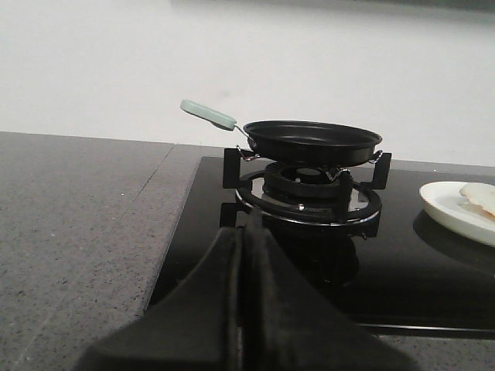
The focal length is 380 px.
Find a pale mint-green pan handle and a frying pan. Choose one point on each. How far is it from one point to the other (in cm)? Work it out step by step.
Pale mint-green pan handle: at (220, 120), depth ≈ 40.7 cm
Frying pan: at (271, 142), depth ≈ 39.9 cm
Difference in the image plane ≈ 5.9 cm
Depth difference = 40.7 − 39.9 = 0.8 cm
Straight-line distance = √(difference in the image plane² + depth difference²) = √(5.9² + 0.8²) = 6.0 cm
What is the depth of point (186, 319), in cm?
6.7
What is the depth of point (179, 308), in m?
0.072
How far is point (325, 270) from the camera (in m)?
0.320
